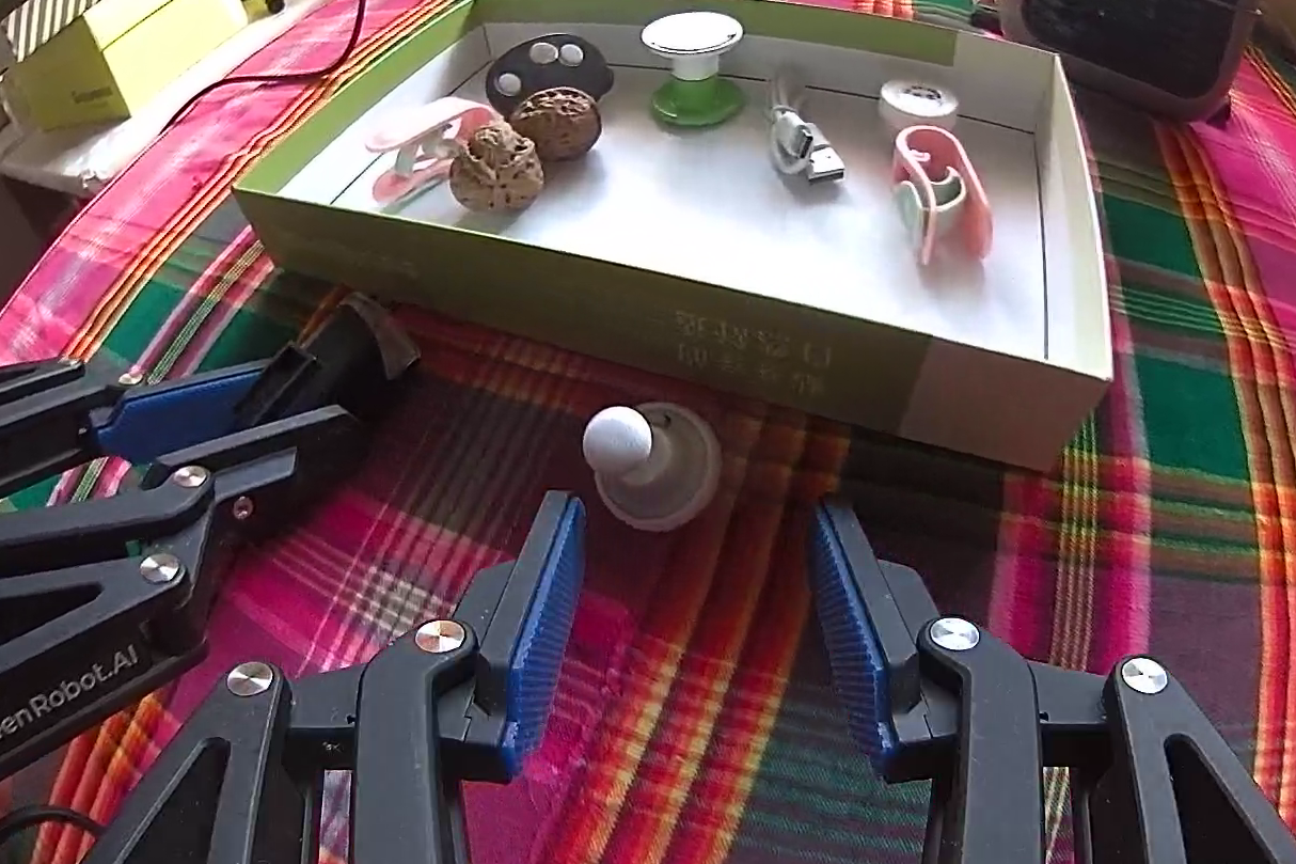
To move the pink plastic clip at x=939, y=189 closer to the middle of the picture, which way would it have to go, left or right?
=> left
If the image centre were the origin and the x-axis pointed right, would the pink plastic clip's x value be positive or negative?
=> positive
